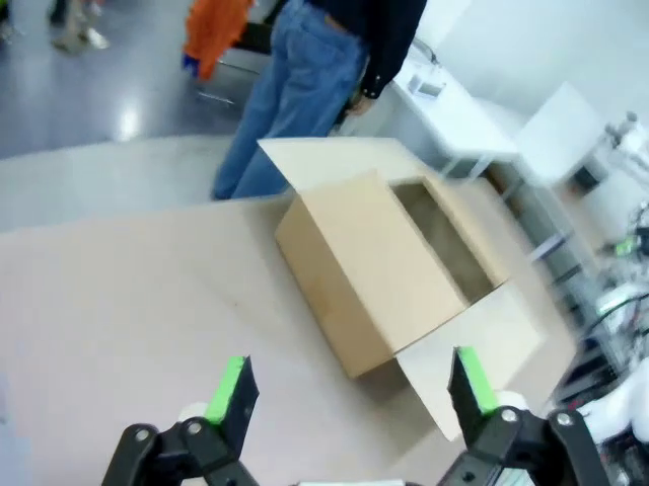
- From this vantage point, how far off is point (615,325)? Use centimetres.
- The depth is 140.2 centimetres.
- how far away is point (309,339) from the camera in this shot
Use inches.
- It's roughly 19.5 inches from the lens.
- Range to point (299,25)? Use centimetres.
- Estimated at 91.1 centimetres.
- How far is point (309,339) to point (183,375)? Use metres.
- My estimate is 0.180 metres.
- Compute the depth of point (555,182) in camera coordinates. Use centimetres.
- The depth is 178.4 centimetres.
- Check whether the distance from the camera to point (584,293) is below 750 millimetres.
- No.
